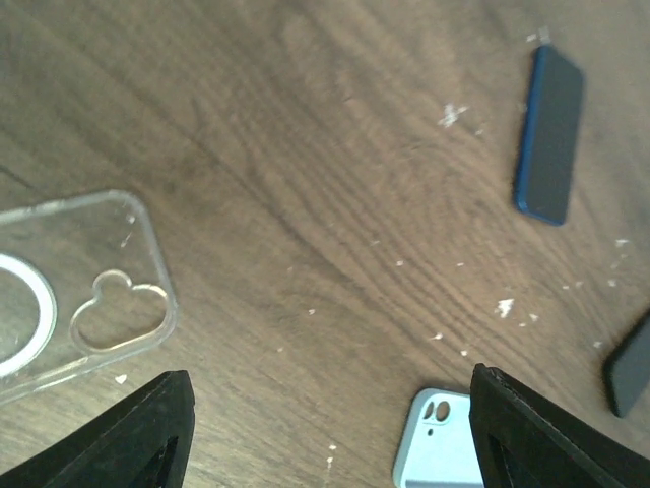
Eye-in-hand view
Operator: At which pixel can you see the dark blue phone, and how far away, in cm? Don't guess: give 'absent' if it isn't shown.
Robot: x=550, y=134, 33.9cm
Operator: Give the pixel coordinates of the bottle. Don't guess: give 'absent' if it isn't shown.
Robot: absent
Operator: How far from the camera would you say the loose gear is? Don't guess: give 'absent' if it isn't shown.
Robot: absent
